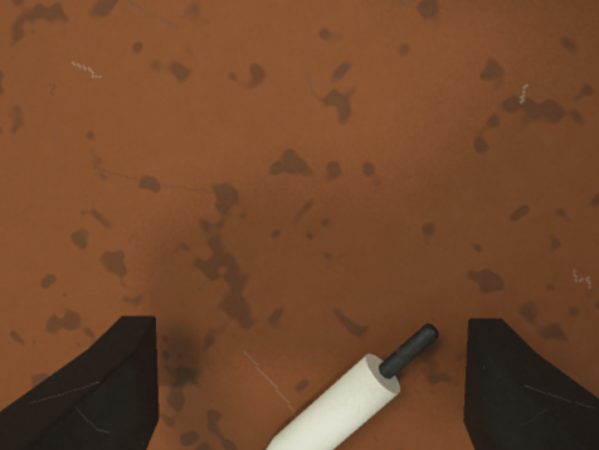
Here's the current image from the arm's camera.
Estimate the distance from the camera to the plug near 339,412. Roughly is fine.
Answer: roughly 150 mm
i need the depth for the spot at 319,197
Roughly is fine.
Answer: roughly 149 mm
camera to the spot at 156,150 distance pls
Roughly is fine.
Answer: roughly 152 mm
